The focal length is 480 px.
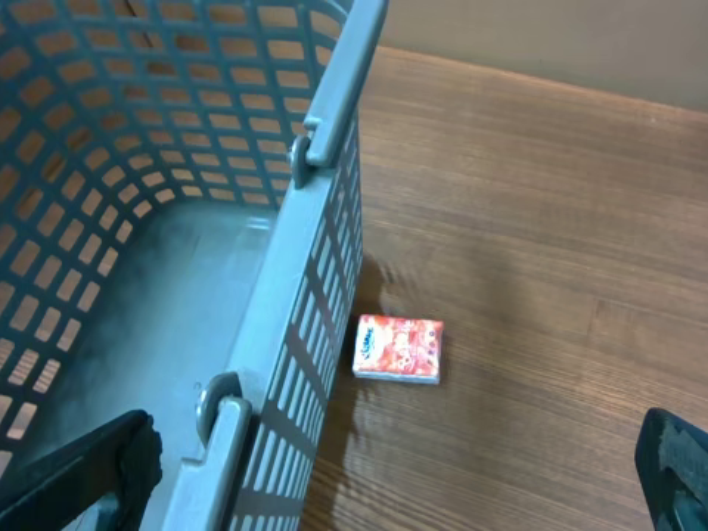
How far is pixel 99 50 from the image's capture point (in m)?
0.37

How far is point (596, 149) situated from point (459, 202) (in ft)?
0.57

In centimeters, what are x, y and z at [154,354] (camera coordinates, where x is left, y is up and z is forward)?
(17.4, -7.8, 43.5)

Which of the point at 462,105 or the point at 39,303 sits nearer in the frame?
the point at 39,303

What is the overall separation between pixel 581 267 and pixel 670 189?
0.469 feet

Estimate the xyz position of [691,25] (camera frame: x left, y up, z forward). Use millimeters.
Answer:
(-355, 254, 469)

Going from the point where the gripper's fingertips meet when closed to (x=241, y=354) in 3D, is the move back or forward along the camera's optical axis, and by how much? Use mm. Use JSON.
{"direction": "forward", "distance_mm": 63}

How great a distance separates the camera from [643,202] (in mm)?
471

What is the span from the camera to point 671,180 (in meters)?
0.48

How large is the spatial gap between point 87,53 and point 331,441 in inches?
13.90

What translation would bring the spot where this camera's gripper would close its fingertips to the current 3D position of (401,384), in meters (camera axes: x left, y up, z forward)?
(-0.035, -0.070, 0.322)

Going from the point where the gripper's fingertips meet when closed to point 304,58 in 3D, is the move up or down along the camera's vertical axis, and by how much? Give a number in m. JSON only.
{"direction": "up", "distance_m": 0.173}

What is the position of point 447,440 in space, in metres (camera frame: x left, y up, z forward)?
(-0.078, -0.145, 0.389)

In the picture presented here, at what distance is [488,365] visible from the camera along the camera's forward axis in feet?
1.36

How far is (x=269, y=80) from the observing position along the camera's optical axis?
350 millimetres

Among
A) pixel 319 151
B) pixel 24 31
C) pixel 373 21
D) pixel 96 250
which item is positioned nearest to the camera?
pixel 319 151

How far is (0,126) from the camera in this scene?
0.36 metres

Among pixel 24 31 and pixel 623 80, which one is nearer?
pixel 24 31

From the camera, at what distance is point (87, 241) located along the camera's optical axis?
43.8cm

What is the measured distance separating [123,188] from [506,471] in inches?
16.55

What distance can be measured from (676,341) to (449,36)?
450 millimetres

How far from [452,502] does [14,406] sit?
34.3cm

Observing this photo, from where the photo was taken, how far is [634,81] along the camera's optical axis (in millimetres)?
543

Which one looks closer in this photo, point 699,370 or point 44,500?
point 44,500

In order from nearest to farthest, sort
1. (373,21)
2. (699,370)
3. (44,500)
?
(44,500) → (373,21) → (699,370)

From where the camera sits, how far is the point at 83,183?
43.0cm

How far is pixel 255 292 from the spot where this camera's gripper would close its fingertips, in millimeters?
88
